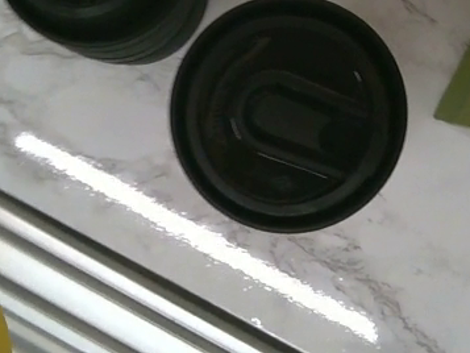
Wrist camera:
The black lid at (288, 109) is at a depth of 18.0 centimetres.
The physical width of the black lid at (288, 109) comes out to 8.6 centimetres.
